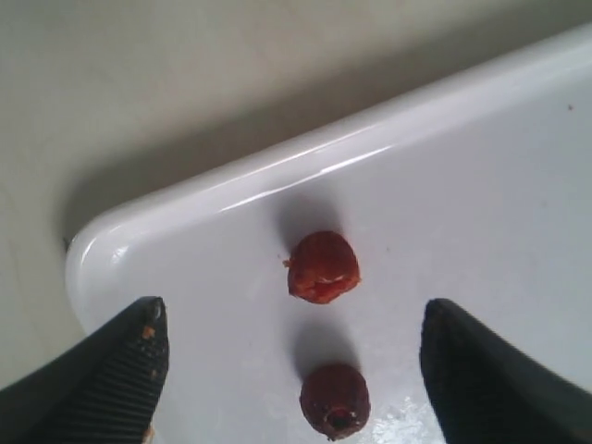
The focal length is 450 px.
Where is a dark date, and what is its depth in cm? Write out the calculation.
Location: (335, 400)
Endpoints: (302, 410), (367, 392)
Size in pixels = sqrt((367 - 302)**2 + (410 - 392)**2) = 67 px
Physical size ~ 2.7 cm
Distance = focal length * physical size / size in pixels = 450 * 2.7 / 67 = 18.1 cm
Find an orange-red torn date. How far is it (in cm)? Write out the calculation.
Location: (322, 265)
Endpoints: (289, 286), (352, 249)
Size in pixels = sqrt((352 - 289)**2 + (286 - 249)**2) = 73 px
Physical size ~ 2.7 cm
Distance = focal length * physical size / size in pixels = 450 * 2.7 / 73 = 16.6 cm
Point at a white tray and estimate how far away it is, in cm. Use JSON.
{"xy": [481, 149], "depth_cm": 17.1}
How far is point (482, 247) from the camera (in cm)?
18.1
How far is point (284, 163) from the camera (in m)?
0.164
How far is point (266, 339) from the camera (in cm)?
19.0
